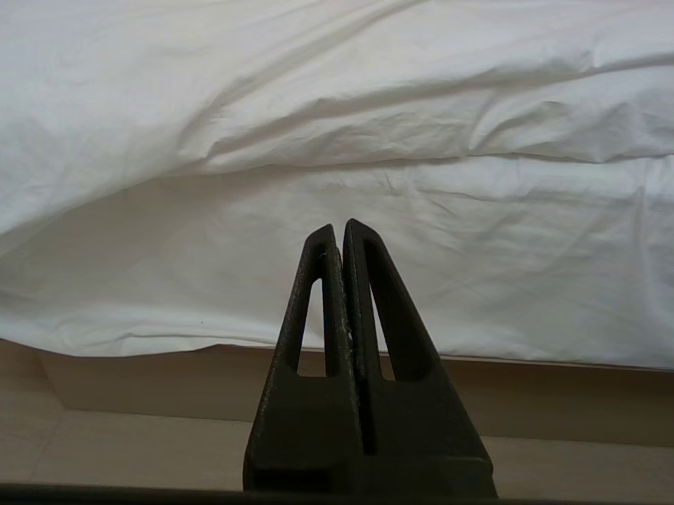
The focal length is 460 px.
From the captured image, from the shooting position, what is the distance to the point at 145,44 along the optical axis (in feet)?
1.348

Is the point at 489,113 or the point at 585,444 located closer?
the point at 489,113

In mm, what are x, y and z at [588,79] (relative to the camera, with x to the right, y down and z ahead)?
(235, -162, 454)

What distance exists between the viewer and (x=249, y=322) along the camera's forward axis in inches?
22.35

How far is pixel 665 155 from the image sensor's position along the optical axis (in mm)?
499

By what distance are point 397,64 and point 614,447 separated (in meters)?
0.819

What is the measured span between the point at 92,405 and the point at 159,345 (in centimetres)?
37.6

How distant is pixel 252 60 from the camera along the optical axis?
409 mm

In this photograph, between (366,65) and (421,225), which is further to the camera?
(421,225)

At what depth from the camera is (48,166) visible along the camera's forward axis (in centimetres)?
37.4

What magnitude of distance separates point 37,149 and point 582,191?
1.681 ft

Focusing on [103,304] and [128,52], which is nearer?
[128,52]

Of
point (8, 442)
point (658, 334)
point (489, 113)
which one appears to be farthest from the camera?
point (8, 442)

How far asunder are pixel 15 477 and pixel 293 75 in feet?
2.570

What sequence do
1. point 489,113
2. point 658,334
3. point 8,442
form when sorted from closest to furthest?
1. point 489,113
2. point 658,334
3. point 8,442

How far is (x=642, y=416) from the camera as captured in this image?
0.826m

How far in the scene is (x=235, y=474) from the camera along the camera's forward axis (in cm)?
76.1

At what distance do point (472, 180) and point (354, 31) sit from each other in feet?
0.606

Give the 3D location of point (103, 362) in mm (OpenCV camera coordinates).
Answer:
(-380, 179, 722)

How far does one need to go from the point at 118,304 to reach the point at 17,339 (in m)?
0.133

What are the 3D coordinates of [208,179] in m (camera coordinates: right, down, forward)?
(-0.131, -0.075, 0.464)

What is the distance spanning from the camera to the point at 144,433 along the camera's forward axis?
0.800 m

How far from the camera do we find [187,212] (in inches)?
19.20
